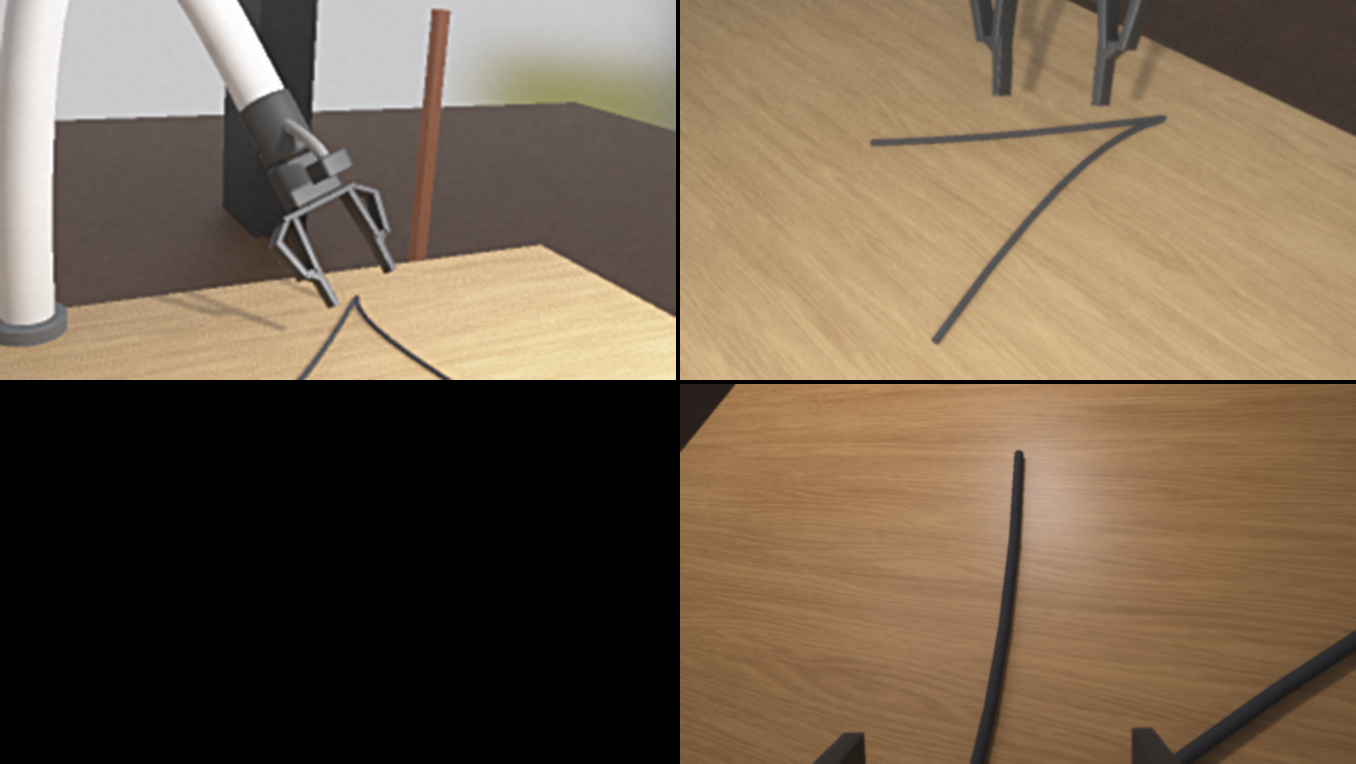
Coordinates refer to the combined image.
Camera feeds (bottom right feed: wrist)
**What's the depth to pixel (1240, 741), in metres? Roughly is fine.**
Looks like 0.18 m.

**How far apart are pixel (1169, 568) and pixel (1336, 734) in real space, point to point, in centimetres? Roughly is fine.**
It comes to 10 cm.

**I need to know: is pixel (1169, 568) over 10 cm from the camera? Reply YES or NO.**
YES

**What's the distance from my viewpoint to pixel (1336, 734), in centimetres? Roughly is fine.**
Looks like 17 cm.

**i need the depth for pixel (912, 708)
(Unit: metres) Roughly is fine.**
Depth: 0.22 m.

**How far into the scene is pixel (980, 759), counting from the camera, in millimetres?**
About 194 mm from the camera.

